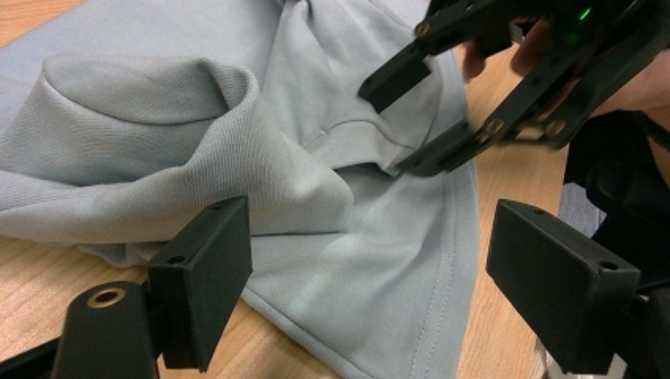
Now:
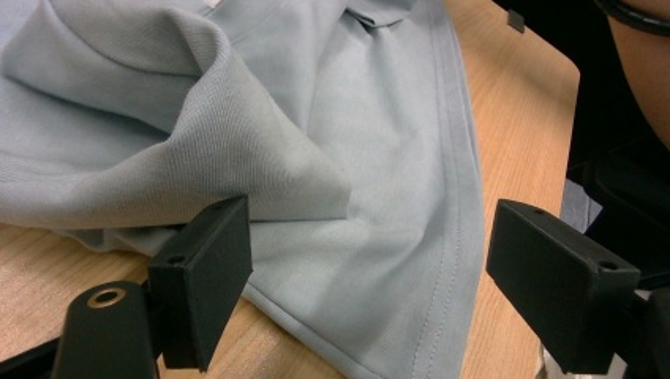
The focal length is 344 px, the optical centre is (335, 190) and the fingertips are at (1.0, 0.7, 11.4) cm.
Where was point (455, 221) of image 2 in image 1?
[452, 234]
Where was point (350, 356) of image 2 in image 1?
[350, 361]
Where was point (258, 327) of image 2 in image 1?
[264, 332]
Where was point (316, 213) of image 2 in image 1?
[319, 227]
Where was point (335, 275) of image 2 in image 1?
[337, 285]
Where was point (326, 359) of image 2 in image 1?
[327, 364]
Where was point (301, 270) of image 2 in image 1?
[304, 281]
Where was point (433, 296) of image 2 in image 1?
[430, 305]
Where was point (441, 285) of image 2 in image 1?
[437, 294]
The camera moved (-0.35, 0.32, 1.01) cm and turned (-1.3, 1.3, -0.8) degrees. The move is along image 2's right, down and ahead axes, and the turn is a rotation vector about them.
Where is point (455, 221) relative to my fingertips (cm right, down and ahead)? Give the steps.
Match in image 1: (452, 234)
Lens distortion: small
With the camera's turn undone = (452, 234) rotated by (1.3, -1.3, 0.8) degrees = (442, 227)
Parallax in x = 442 - 455 = -13 px
Pixels from centre = 442 - 335 = 107 px
Depth = (focal length * move right - pixels from centre * move ahead) / parallax = (344 * (-0.35) - 107 * 1.01) / (-13) = (-120.4 - 108.07) / (-13) = -228.47 / (-13) = 17.6 cm
Right of the camera = (x - centre x) * depth / focal length = (455 - 335) * 17.6 / 344 = 6.1 cm
Down from the camera = (y - centre y) * depth / focal length = (221 - 190) * 17.6 / 344 = 1.6 cm
Offset = (right, down, depth) - fingertips = (6.1, 1.6, 17.6) - (1.0, 0.7, 11.4) = (5.1, 0.9, 6.2) cm
Between the fingers? no
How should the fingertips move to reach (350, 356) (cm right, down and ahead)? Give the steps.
Match in image 1: (350, 361)
Lens distortion: small
With the camera's turn undone = (350, 361) rotated by (1.3, -1.3, 0.8) degrees = (340, 351)
Parallax in x = 340 - 350 = -10 px
Pixels from centre = 340 - 335 = 5 px
Depth = (focal length * move right - pixels from centre * move ahead) / parallax = (344 * (-0.35) - 5 * 1.01) / (-10) = (-120.4 - 5.05) / (-10) = -125.45 / (-10) = 12.5 cm
Right of the camera = (x - centre x) * depth / focal length = (350 - 335) * 12.5 / 344 = 0.5 cm
Down from the camera = (y - centre y) * depth / focal length = (356 - 190) * 12.5 / 344 = 6.0 cm
Offset = (right, down, depth) - fingertips = (0.5, 6.0, 12.5) - (1.0, 0.7, 11.4) = (-0.5, 5.3, 1.1) cm
Between the fingers? no
